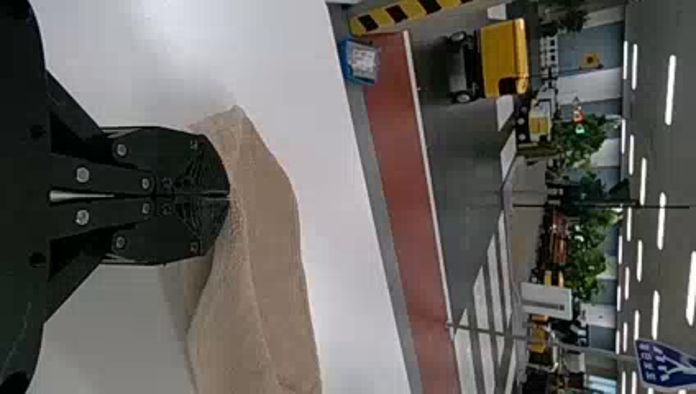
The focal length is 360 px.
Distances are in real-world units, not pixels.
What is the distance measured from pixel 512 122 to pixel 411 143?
586.8 cm

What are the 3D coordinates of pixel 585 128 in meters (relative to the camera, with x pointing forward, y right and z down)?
(8.295, 5.578, -1.569)

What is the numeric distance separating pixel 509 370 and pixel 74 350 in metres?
7.98

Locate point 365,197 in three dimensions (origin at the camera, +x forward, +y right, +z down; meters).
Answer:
(0.676, 0.032, 0.004)

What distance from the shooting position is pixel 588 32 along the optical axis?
11.62 metres

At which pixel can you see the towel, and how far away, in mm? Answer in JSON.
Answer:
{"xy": [263, 271], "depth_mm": 444}

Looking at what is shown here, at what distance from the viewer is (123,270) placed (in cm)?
31.6

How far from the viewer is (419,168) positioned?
122.32 inches

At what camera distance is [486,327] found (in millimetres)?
5198

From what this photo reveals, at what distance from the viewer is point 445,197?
12.271 feet

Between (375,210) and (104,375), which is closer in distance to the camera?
(104,375)

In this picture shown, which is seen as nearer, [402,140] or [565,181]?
[402,140]

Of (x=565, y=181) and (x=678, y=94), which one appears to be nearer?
(x=678, y=94)

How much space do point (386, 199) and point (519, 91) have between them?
7.165 feet

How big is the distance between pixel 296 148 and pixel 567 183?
11587 mm

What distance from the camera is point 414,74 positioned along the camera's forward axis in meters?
3.10

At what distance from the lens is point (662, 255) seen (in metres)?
7.38

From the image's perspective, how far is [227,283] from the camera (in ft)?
1.18
